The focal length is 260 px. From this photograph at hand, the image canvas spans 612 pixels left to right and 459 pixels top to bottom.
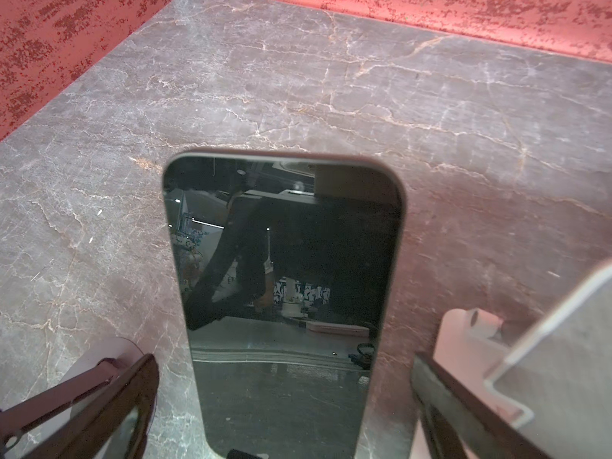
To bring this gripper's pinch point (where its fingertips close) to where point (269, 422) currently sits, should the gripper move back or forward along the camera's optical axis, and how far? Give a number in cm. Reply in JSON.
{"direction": "forward", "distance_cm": 2.1}

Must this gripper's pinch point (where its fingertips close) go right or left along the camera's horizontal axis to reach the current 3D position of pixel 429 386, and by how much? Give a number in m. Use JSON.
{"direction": "right", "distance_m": 0.049}

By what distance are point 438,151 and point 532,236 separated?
0.090 m

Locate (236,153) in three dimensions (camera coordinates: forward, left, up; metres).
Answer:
(0.070, 0.020, 0.020)

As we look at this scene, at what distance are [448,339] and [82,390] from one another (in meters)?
0.229

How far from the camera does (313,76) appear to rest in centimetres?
29.5

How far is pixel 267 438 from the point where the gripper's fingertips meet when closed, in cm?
5.0

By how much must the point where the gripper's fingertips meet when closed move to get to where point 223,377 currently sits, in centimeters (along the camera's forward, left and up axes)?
(1.1, 2.4, -1.0)

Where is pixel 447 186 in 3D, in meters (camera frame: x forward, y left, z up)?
(0.222, -0.113, 0.033)

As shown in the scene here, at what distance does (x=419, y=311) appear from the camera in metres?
0.185

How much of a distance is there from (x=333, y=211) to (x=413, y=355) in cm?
14.4

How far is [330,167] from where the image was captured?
0.223ft

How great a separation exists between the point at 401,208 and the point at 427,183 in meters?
0.176

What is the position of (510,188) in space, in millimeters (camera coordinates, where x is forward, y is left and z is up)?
(218, -157, 30)

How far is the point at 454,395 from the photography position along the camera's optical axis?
7.6cm

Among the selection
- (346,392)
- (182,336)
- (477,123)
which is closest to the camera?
(346,392)

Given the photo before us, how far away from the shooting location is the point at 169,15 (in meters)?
0.396

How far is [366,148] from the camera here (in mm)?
246

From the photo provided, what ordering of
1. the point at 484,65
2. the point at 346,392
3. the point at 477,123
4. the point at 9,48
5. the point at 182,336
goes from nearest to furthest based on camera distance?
the point at 346,392 < the point at 182,336 < the point at 477,123 < the point at 484,65 < the point at 9,48

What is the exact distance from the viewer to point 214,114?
0.286 m

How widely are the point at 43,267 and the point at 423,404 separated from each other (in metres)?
0.319

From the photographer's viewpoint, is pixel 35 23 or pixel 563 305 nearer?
pixel 563 305

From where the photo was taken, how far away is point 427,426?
9.0cm

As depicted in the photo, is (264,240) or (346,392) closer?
(264,240)

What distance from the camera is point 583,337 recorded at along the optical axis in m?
0.083

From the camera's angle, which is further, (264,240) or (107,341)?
(107,341)

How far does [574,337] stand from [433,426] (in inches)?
1.87
